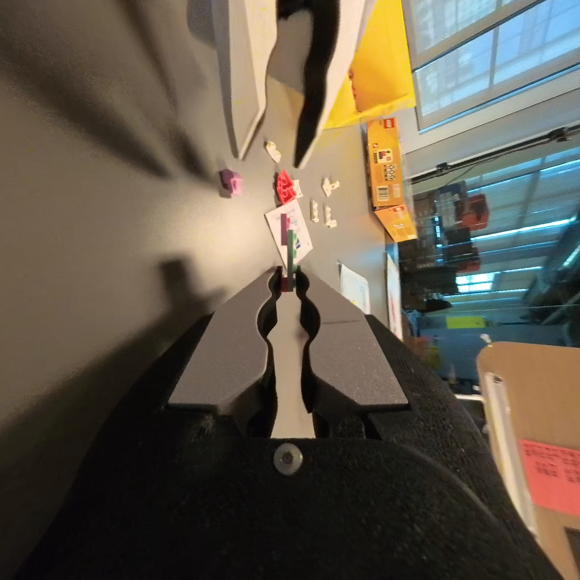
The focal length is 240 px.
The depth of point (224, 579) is 3.7 cm.
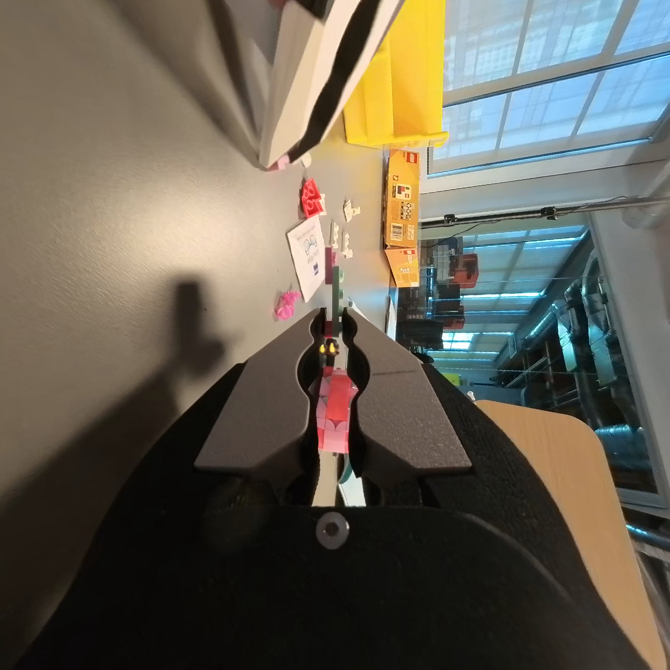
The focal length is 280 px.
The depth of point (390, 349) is 10.3 cm.
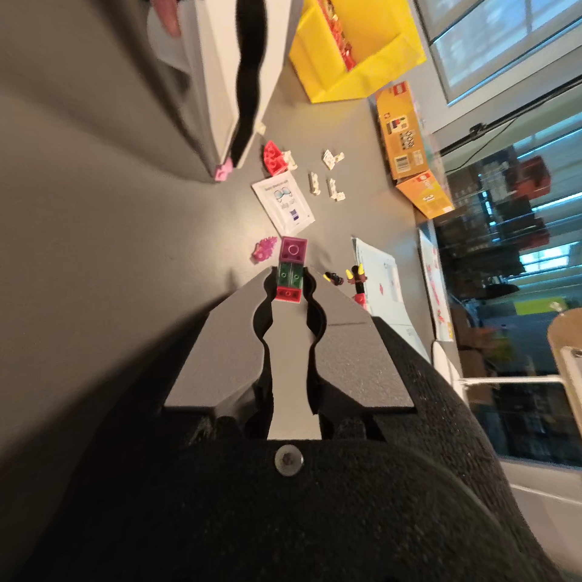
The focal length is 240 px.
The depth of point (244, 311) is 9.8 cm.
